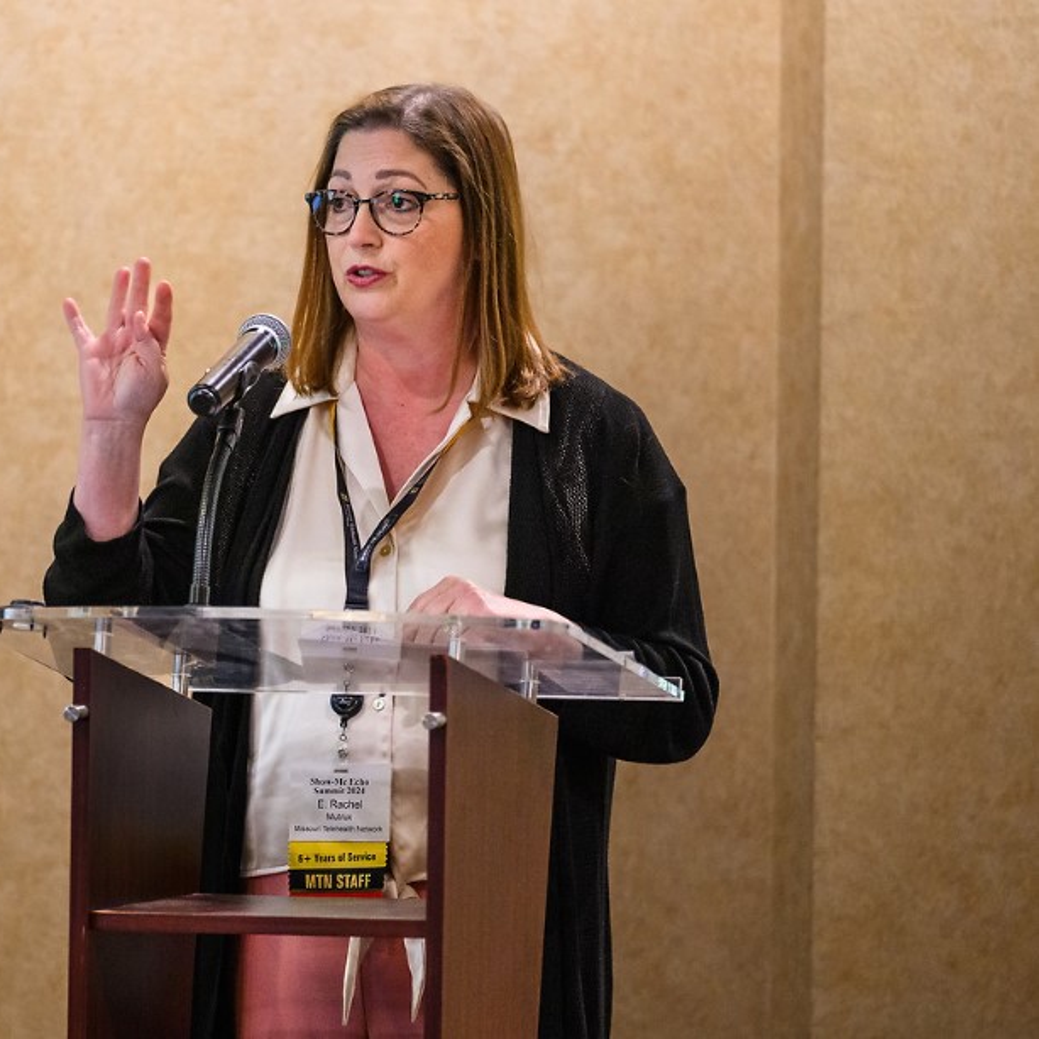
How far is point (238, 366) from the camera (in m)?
5.940
